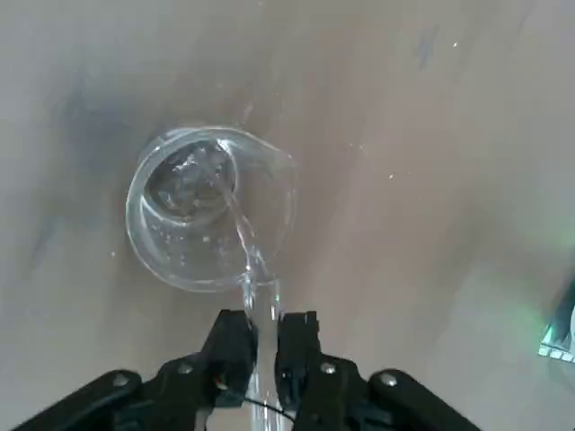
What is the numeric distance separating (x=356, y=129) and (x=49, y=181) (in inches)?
8.68

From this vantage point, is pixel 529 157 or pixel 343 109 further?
pixel 529 157

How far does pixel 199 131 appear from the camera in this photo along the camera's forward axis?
0.763ft

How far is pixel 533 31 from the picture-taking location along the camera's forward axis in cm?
33.2

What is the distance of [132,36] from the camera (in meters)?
0.206

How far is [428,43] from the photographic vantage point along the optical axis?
289 mm

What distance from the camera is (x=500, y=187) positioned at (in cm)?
37.8

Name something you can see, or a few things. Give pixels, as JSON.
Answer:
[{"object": "glass beaker", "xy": [210, 206]}, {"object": "clear test tube", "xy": [256, 296]}]

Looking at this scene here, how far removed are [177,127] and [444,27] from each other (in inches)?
9.32

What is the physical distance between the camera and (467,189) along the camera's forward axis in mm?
357

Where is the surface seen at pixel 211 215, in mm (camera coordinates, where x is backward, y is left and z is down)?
(-256, 58, -3)

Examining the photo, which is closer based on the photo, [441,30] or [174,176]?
[174,176]

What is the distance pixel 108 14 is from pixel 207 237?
0.495 feet

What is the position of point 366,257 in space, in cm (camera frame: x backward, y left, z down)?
(-32.8, -7.1, 3.6)

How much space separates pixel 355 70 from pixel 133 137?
0.171 m

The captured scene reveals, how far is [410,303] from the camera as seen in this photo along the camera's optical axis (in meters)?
0.372

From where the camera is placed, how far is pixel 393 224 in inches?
13.02

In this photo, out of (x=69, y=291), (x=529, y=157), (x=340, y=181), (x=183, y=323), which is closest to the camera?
(x=69, y=291)
